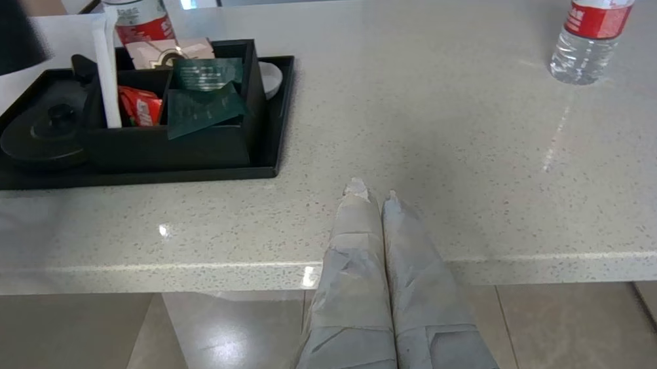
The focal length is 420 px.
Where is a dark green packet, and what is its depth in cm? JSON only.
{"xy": [200, 110], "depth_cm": 36.9}
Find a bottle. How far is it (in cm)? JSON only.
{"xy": [595, 20], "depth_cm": 42.4}
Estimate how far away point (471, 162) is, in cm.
39.3
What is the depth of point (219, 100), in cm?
36.8
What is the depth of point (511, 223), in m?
0.341
